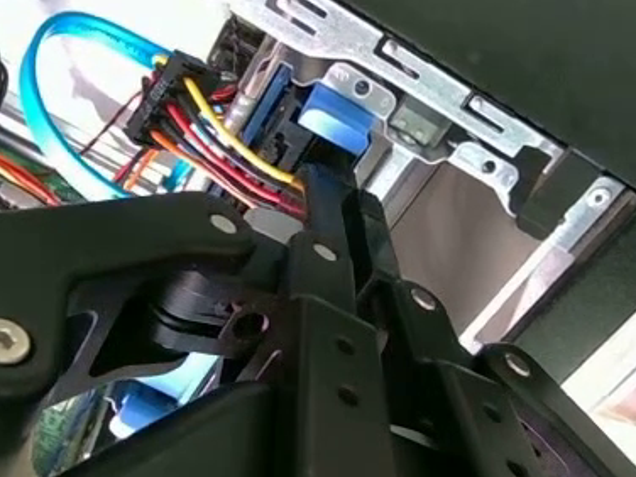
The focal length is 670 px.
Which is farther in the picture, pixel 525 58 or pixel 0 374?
pixel 525 58

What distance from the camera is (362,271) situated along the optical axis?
0.136 metres

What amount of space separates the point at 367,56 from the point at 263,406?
0.082m

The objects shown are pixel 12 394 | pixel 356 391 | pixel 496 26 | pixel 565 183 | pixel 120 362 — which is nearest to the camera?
pixel 12 394

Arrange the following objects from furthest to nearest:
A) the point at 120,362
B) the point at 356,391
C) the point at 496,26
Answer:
the point at 496,26, the point at 120,362, the point at 356,391

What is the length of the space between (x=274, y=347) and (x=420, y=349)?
28 mm

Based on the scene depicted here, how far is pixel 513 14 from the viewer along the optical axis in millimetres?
130

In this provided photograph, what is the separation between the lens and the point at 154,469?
0.068m

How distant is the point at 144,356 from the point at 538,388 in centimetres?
6.8

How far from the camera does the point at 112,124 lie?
313mm

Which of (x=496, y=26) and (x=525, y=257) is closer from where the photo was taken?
(x=496, y=26)

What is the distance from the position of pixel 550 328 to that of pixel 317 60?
8.4 centimetres

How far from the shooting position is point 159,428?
0.074 metres

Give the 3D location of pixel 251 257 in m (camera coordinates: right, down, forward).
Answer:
(-0.012, 0.003, 0.116)

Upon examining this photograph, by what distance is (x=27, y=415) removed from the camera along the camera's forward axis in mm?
68

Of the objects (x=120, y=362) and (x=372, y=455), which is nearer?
(x=372, y=455)

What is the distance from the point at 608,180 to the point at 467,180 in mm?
124

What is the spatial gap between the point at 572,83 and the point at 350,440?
93 millimetres

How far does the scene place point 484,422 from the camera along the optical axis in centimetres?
9.3

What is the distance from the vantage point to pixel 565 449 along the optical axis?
10.6 centimetres

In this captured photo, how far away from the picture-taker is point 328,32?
136mm

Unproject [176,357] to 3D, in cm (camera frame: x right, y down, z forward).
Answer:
(-2.5, 2.1, 11.6)

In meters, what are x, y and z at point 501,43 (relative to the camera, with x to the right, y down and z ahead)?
(0.035, -0.038, 0.132)
